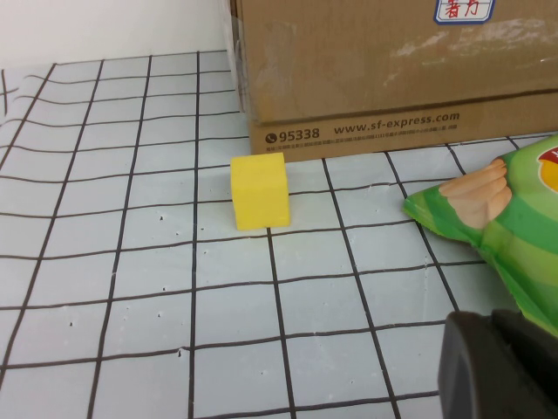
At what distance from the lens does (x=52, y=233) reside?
36.1cm

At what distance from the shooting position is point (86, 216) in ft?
1.219

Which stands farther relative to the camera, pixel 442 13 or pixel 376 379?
pixel 442 13

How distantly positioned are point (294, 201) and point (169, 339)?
13.5 centimetres

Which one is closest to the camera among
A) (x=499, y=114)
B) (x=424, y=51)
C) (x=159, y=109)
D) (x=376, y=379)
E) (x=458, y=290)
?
(x=376, y=379)

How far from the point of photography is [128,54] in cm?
55.6

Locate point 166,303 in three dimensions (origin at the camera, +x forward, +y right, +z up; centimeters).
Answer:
(31.1, -6.4, -5.1)

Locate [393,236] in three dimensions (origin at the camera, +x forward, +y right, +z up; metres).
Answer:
(0.342, 0.077, -0.013)

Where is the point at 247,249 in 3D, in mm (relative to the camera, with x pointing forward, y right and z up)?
(341, -19, -21)

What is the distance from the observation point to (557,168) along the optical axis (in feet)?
0.982

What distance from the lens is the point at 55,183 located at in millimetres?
401

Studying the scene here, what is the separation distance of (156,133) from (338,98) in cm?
16.7

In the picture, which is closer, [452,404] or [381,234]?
[452,404]

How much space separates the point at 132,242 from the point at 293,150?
136 millimetres

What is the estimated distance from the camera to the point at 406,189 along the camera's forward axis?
377 millimetres

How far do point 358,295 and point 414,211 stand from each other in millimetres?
72

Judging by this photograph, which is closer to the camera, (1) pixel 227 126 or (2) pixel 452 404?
(2) pixel 452 404

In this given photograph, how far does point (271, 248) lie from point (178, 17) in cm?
31.1

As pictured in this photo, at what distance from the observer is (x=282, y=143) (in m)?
0.391

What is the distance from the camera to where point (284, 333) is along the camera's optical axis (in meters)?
0.291

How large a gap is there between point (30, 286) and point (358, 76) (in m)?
0.250

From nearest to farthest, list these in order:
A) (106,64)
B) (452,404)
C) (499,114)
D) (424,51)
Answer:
(452,404) → (424,51) → (499,114) → (106,64)

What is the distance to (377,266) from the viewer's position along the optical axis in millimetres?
324
